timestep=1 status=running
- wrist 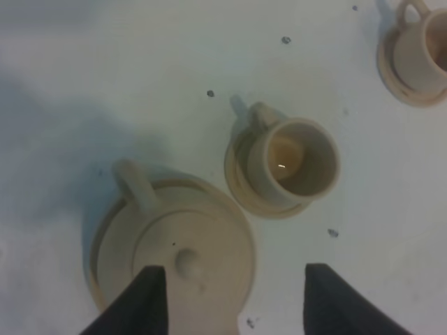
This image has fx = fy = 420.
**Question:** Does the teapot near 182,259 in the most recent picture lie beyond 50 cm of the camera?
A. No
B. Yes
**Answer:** A

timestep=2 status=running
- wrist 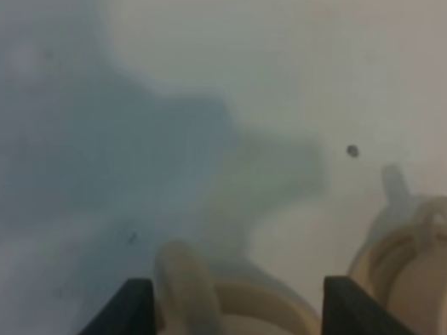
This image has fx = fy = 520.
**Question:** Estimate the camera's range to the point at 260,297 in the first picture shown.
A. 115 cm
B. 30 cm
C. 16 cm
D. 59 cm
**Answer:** B

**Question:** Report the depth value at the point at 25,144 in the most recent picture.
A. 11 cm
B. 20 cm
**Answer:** B

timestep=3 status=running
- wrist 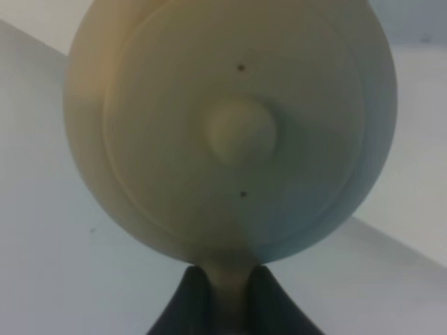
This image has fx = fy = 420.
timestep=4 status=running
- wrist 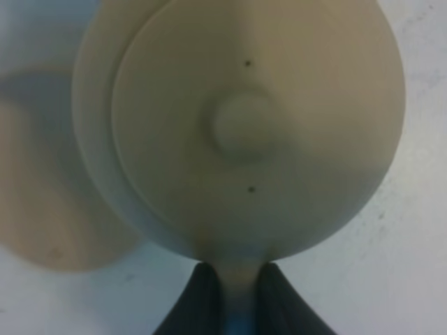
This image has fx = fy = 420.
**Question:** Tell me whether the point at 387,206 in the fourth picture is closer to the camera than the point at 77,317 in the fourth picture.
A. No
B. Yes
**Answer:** B

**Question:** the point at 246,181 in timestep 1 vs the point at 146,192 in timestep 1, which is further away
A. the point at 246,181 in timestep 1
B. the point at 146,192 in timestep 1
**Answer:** A

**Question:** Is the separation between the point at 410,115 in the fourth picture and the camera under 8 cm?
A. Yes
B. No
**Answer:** B

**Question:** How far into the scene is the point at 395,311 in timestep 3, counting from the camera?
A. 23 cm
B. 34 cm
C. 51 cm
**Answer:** B

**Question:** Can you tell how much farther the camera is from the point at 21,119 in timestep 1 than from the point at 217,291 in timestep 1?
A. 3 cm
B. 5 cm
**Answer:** B

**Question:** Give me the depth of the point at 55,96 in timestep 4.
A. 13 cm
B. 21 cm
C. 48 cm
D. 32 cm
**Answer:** B

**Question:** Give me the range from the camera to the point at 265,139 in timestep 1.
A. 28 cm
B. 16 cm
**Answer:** A

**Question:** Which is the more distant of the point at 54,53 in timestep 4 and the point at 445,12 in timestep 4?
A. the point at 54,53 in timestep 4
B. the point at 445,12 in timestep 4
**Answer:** A

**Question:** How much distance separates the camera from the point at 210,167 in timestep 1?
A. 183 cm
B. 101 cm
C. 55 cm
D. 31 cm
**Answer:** D

